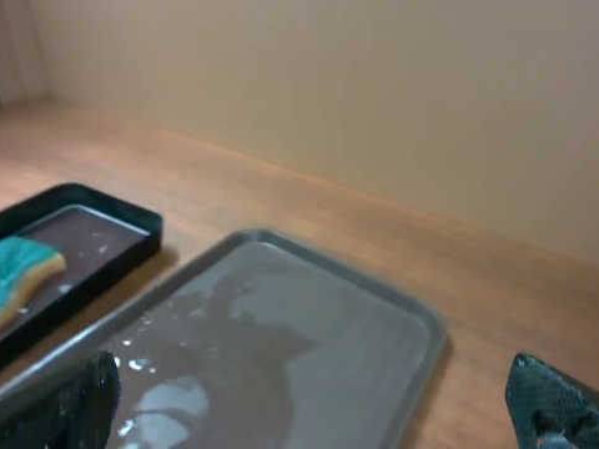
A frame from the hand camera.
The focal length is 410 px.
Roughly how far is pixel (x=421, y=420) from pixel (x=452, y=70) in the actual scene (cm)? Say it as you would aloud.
forty-five centimetres
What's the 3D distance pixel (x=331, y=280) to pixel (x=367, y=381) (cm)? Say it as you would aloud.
fifteen centimetres
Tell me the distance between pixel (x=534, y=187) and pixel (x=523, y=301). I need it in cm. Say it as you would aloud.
seventeen centimetres
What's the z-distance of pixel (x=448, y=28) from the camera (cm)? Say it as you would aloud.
fifty-three centimetres
